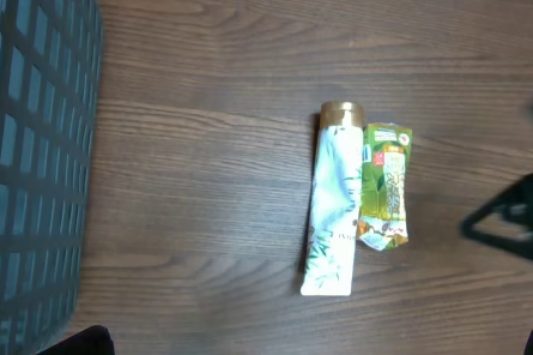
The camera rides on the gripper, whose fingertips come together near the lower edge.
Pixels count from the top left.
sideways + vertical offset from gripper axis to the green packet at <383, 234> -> To center the green packet at <383, 234> on the tool axis, the gripper moves 7.7 cm right and 13.5 cm down.
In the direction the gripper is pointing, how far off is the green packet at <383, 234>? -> The forward offset of the green packet at <383, 234> from the gripper's fingertips along the tool axis is 29.5 cm.
